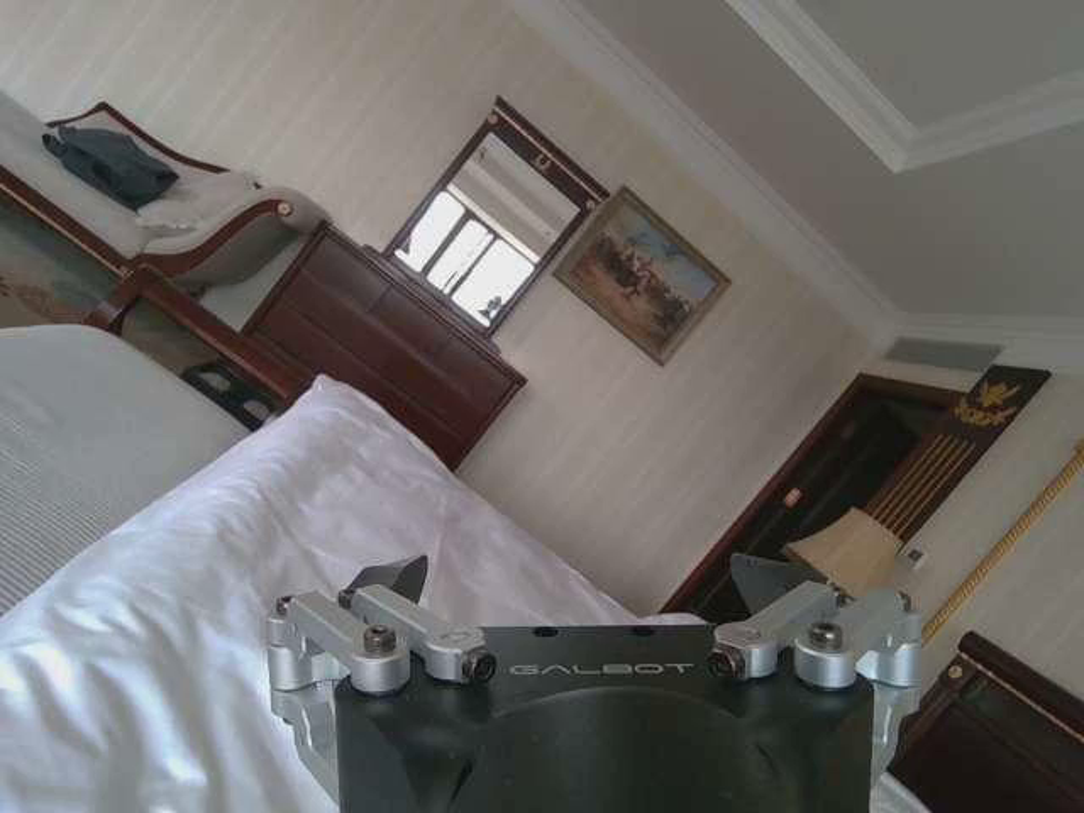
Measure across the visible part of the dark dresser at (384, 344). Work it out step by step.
Real size ≈ 112.6 cm
Endpoints: (285, 275), (491, 420)
Size in pixels = sqrt((491 - 285)^2 + (420 - 275)^2) = 252 px
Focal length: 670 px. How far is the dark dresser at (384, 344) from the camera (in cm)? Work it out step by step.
Distance = focal length * real size / size in pixels = 670 * 112.6 / 252 = 299.4 cm
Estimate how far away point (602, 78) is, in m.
3.424
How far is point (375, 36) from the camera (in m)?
3.246
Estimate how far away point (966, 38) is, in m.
2.101
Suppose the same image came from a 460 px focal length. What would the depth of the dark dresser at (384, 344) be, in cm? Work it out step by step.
Distance = focal length * real size / size in pixels = 460 * 112.6 / 252 = 205.5 cm
